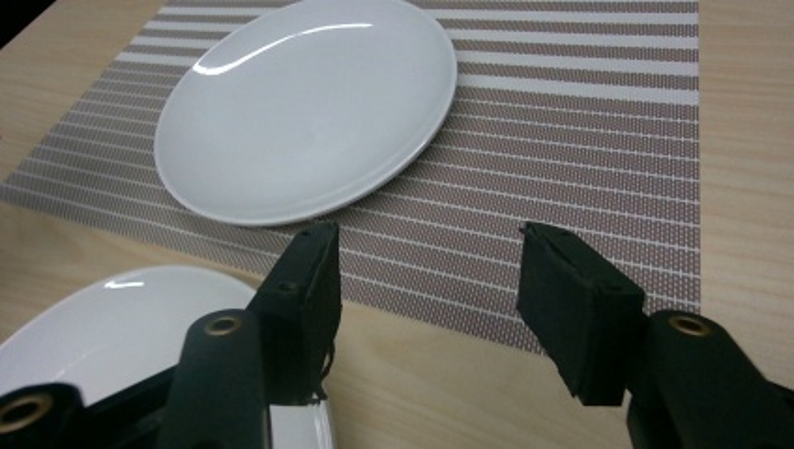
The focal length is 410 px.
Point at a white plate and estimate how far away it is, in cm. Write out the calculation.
Position in the image: (308, 107)
Endpoints: (163, 180), (447, 38)
Apparent span = √((447 - 163)² + (180 - 38)²) = 318 px
Actual span ≈ 19.6 cm
Distance from the camera = focal length × actual span / apparent span = 410 × 19.6 / 318 = 25.3 cm
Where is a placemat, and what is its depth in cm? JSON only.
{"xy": [564, 146], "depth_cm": 22.0}
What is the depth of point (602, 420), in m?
0.155
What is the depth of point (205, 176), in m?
0.250
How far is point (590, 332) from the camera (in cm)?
7.0
